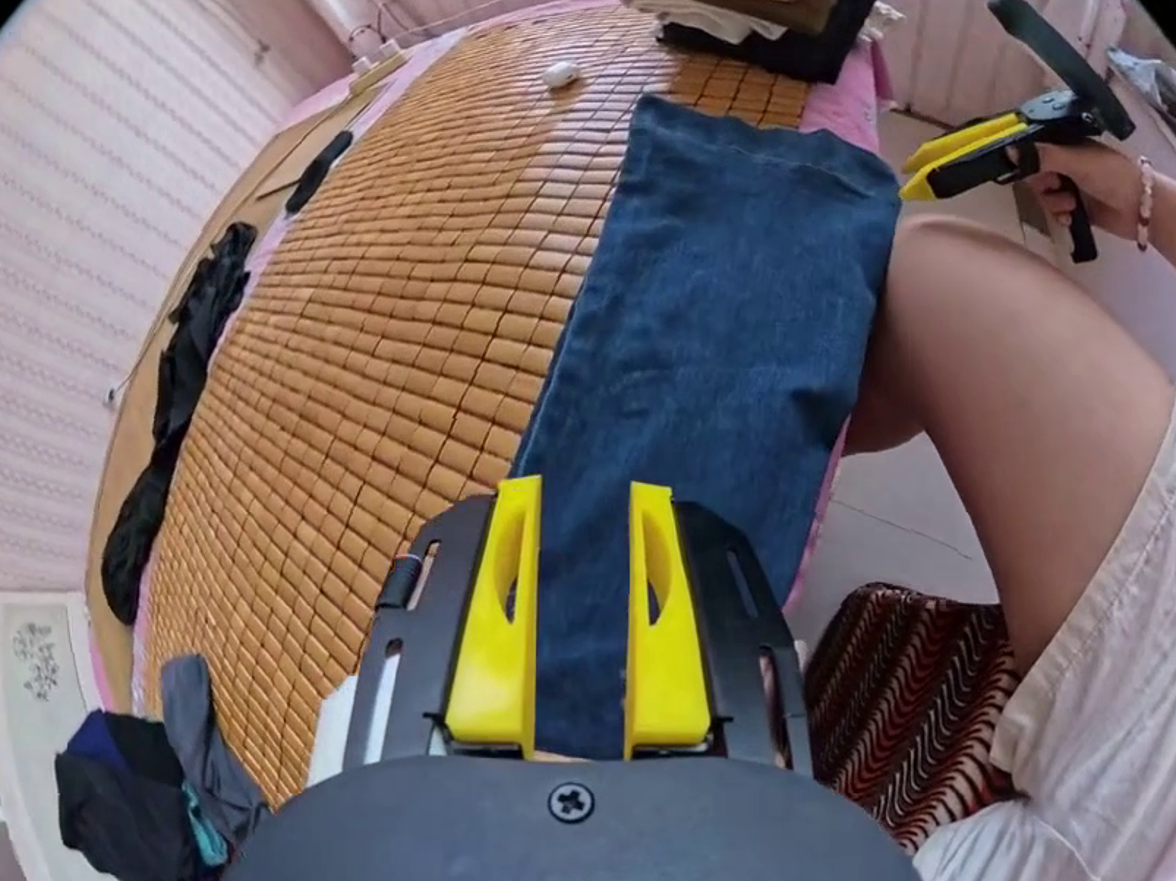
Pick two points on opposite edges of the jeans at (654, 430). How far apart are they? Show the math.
Physical size ≈ 21.0 cm
Edge pixels: (542, 392), (819, 487)
Apparent size = √((819 - 542)² + (487 - 392)²) = 293 px
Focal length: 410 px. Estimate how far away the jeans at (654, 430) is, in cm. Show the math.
Distance from the camera = focal length · physical size / apparent size = 410 · 21.0 / 293 = 29.4 cm
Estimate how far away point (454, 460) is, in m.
0.351
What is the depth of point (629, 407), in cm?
29.6
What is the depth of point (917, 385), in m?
0.271
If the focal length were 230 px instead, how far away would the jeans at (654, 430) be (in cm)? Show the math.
Distance from the camera = focal length · physical size / apparent size = 230 · 21.0 / 293 = 16.5 cm
